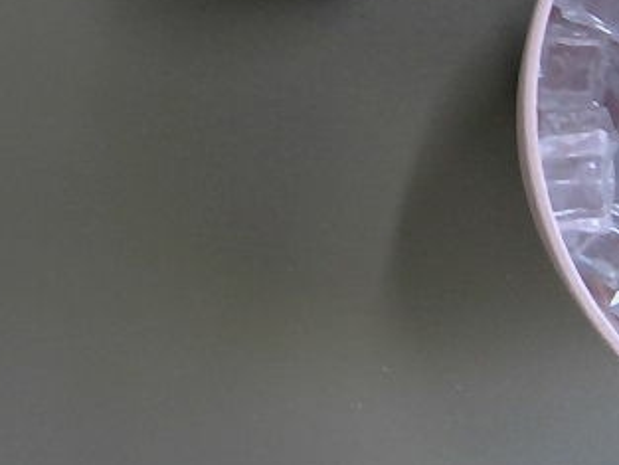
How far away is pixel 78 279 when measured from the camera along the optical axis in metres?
0.34

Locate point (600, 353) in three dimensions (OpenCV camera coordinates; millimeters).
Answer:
(107, 44, 343)

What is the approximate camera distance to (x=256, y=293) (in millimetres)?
339

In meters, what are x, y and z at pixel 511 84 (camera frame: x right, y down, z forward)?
(0.075, -0.055, 0.339)

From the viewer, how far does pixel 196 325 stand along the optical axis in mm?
338

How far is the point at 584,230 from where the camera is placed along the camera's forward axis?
0.931 feet

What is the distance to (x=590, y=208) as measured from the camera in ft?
0.93

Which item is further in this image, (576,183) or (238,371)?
(238,371)

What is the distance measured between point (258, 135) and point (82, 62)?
0.07 metres

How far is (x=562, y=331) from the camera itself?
342 millimetres

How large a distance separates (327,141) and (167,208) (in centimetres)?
6.4

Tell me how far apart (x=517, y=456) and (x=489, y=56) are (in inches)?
5.79

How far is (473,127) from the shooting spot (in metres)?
0.34

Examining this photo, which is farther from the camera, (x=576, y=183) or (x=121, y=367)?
(x=121, y=367)

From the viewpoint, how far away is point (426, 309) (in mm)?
340

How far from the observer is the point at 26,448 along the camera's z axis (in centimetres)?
33.8

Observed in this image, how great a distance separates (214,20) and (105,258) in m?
0.10

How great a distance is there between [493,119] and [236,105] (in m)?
0.10

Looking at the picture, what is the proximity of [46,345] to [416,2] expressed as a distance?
0.611ft

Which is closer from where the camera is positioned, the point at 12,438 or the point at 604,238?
the point at 604,238

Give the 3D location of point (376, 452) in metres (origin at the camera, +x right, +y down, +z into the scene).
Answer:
(0.024, 0.080, 0.341)
